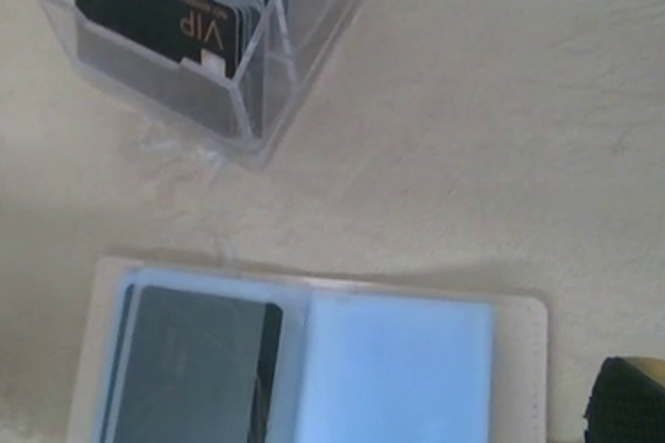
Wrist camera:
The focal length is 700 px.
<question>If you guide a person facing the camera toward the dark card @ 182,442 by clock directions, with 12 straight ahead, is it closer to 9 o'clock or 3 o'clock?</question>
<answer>3 o'clock</answer>
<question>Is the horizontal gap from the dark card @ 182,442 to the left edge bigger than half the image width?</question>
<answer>no</answer>
